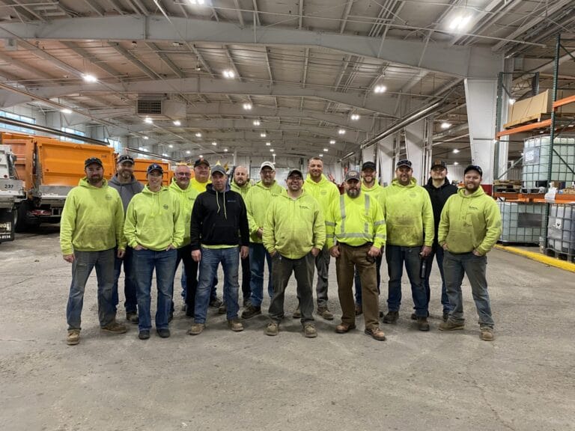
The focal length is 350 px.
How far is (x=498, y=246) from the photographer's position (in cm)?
1150

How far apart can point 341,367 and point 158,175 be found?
9.61ft

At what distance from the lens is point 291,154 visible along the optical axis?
139ft

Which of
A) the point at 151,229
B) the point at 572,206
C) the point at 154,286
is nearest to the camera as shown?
the point at 151,229

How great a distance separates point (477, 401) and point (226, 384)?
6.97ft

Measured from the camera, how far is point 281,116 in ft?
69.9

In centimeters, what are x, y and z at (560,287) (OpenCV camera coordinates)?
(514, 136, 665)

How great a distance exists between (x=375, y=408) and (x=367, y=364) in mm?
716

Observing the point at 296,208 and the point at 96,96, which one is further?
the point at 96,96

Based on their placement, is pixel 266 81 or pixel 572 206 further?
pixel 266 81

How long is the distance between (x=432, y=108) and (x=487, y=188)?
4.48 meters

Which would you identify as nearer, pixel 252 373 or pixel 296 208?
pixel 252 373

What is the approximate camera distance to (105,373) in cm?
330

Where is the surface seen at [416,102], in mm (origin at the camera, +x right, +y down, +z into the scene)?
(6487, -5698, 17734)

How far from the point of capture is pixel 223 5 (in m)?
10.0

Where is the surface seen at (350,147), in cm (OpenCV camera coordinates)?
(579, -620, 3231)

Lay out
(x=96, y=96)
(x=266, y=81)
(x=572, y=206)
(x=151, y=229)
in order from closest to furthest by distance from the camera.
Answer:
(x=151, y=229) < (x=572, y=206) < (x=266, y=81) < (x=96, y=96)

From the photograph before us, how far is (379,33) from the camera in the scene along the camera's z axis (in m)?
11.1

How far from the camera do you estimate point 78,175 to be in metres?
12.8

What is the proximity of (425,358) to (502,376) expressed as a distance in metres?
0.68

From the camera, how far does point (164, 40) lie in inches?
430

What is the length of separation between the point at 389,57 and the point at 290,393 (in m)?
11.1

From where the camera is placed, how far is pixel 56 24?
10.9 metres
